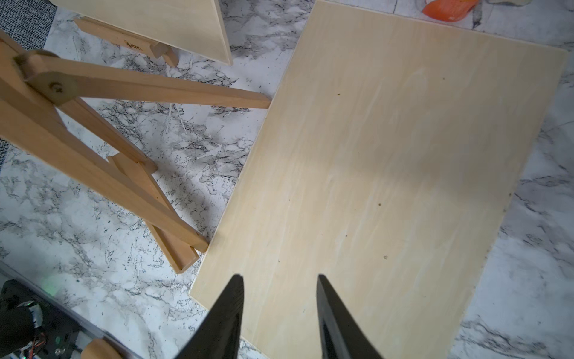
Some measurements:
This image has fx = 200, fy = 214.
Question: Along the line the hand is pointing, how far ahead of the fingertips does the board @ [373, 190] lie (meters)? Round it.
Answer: 0.16 m.

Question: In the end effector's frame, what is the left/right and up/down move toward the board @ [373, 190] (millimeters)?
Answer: 118 mm to the right, 43 mm down.

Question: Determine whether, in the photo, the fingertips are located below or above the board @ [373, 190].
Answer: Below.

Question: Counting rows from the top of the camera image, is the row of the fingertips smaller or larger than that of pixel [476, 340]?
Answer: Smaller.

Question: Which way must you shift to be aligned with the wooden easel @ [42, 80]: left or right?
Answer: Left.

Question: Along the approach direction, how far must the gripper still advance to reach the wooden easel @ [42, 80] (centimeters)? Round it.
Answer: 7 cm.

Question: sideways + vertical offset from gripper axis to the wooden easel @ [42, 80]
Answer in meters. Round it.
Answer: 0.15 m to the left, 0.08 m up.

